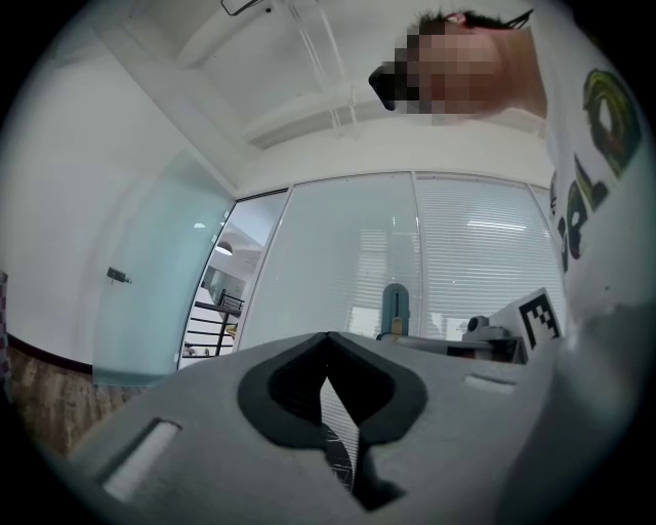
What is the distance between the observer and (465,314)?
630mm

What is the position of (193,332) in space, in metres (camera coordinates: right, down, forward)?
(-1.773, 0.968, 1.552)

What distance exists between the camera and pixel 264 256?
1194 millimetres

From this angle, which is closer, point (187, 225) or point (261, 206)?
point (187, 225)

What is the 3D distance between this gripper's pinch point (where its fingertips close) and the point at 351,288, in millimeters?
797

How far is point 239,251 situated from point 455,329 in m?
3.386

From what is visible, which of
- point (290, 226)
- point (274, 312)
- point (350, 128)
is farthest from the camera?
point (350, 128)

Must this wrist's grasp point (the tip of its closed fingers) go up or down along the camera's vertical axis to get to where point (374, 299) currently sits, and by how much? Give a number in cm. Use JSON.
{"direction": "down", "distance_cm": 16.9}

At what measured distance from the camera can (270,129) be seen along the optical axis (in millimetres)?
1781

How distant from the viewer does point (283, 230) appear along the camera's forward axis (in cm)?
125.7

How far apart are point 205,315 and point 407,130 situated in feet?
11.355

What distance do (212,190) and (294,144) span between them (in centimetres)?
132.0

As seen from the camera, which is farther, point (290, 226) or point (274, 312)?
point (290, 226)

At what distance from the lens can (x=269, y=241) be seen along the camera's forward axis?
125.1cm

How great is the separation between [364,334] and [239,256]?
290.1 cm

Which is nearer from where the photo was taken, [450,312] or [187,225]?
[450,312]

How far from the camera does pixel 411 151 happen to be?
3.810 ft

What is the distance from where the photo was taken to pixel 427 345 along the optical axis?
0.107 m

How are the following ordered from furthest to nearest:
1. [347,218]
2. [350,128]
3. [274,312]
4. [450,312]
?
[350,128]
[347,218]
[274,312]
[450,312]

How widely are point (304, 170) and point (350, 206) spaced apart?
77.5 centimetres

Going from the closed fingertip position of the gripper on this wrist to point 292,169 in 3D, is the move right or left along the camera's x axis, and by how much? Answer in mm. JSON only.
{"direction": "left", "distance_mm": 406}

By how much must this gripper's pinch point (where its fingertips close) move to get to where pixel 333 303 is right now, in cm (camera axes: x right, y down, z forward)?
(2.8, 20.0, 77.4)

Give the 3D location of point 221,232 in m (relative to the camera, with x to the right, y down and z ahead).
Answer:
(-1.325, -0.345, 1.712)

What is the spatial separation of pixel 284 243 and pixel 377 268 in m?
0.726

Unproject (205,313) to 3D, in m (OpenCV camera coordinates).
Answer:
(-1.717, 0.756, 1.787)

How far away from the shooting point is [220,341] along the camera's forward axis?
6.354 feet

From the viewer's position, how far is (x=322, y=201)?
4.103ft
